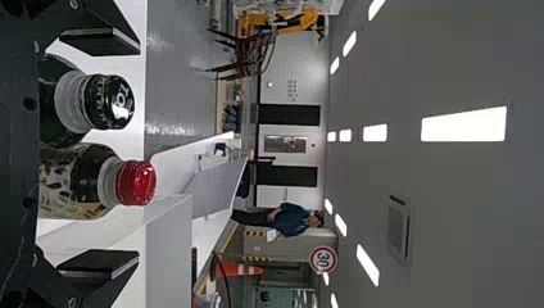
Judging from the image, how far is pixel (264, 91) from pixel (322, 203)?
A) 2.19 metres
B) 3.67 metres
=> B) 3.67 metres
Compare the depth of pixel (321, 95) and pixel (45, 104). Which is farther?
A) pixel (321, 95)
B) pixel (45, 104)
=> A) pixel (321, 95)
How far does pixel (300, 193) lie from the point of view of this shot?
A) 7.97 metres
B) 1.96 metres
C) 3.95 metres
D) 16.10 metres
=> A) 7.97 metres
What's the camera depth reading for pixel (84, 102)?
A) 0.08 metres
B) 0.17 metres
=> B) 0.17 metres
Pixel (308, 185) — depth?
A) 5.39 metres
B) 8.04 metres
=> B) 8.04 metres
